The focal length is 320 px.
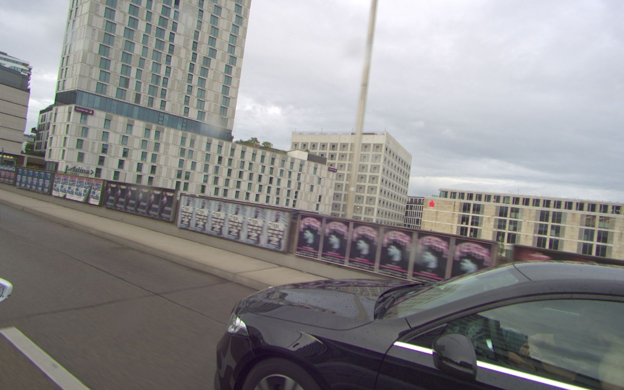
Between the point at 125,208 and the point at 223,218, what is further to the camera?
the point at 125,208

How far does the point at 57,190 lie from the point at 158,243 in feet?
27.4

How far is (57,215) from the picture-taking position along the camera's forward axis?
33.0ft

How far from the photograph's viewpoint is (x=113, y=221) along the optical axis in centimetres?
1053

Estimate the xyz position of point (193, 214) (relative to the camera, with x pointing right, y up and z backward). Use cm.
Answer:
(-323, -28, -860)

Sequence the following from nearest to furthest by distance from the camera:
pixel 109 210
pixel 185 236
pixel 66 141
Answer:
pixel 185 236
pixel 109 210
pixel 66 141

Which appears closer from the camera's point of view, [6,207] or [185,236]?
[185,236]

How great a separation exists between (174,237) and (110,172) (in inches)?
3278

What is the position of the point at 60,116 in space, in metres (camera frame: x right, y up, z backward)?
(-61.31, 20.39, -77.66)

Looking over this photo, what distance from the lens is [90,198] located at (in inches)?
452

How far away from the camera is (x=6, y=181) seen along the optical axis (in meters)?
15.7

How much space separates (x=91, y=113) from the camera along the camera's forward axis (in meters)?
75.3

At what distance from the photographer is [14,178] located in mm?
15135

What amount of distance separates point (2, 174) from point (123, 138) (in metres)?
72.3

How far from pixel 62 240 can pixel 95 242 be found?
0.68 meters

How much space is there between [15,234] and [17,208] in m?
5.27

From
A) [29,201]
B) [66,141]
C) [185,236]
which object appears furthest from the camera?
[66,141]

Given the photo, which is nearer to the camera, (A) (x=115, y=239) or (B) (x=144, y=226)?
(A) (x=115, y=239)

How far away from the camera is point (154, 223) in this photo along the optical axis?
9.54 meters

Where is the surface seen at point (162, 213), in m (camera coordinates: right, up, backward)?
(-4.35, -0.27, -9.27)

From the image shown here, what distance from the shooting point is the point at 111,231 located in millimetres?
8535

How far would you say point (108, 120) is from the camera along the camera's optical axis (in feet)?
254

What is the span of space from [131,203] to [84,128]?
8265cm
